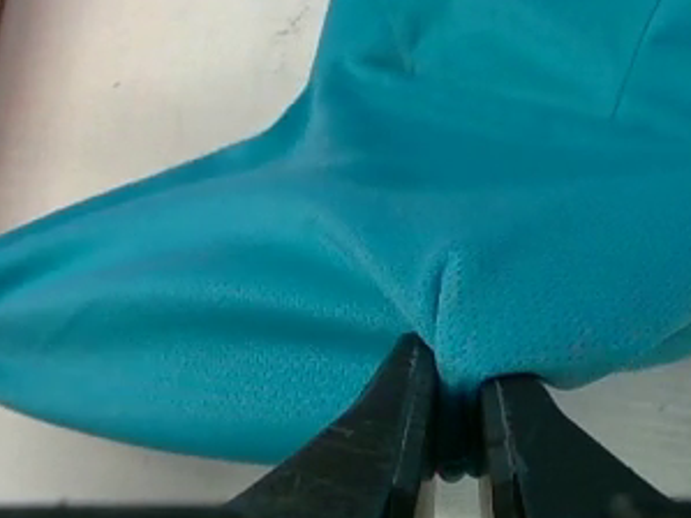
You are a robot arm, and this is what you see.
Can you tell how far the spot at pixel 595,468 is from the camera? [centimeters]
8.7 cm
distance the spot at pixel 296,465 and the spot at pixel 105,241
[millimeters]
159 mm
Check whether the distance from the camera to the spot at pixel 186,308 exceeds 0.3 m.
no
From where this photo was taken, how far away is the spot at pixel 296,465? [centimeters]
9.3 cm
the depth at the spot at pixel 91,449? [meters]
0.412 m
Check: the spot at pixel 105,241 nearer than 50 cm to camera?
yes
